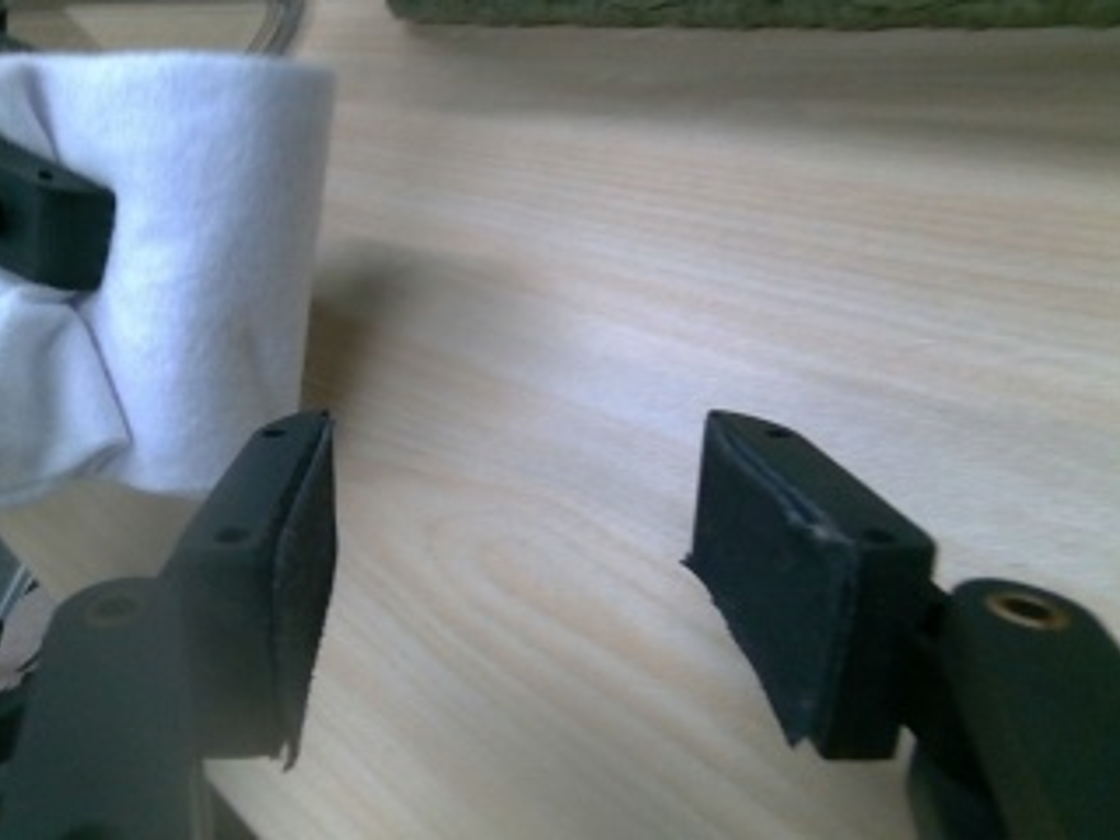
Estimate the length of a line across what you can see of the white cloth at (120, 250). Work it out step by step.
Physical span ≈ 8.0 cm
Endpoints: (96, 472), (142, 55)
Span in the image = √((142 - 96)² + (472 - 55)²) = 420 px
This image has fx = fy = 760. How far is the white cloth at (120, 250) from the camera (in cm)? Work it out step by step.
Distance from the camera = focal length · physical span / span in the image = 760 · 8.0 / 420 = 14.5 cm
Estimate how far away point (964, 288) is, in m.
0.122
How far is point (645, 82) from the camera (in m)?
0.172
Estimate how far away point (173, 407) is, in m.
0.149
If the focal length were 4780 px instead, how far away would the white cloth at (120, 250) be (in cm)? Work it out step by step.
Distance from the camera = focal length · physical span / span in the image = 4780 · 8.0 / 420 = 91.0 cm
